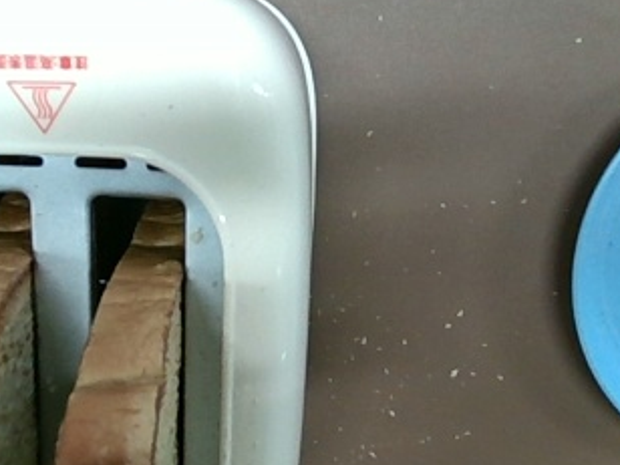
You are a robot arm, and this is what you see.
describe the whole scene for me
a white toaster fills the left side, seen from above, with two slices of bread in its slots and a red heat warning symbol on top. to the right is a brownish-grey surface scattered with small crumbs. the curved edge of something blue pokes in at the far right.
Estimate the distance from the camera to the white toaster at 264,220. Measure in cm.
From where the picture was taken, the white toaster at 264,220 is about 20.2 cm away.
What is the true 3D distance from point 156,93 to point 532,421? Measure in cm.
The actual distance between point 156,93 and point 532,421 is close to 28.0 cm.
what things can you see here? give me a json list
["white toaster", "bread slice", "bread slice", "blue round object", "crumbs"]
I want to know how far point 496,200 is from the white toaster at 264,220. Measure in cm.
The straight-line distance between point 496,200 and the white toaster at 264,220 is 19.0 cm.
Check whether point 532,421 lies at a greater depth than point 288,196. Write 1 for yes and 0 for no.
1
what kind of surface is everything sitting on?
a plain brownish-grey surface
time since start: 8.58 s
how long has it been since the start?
8.58 s
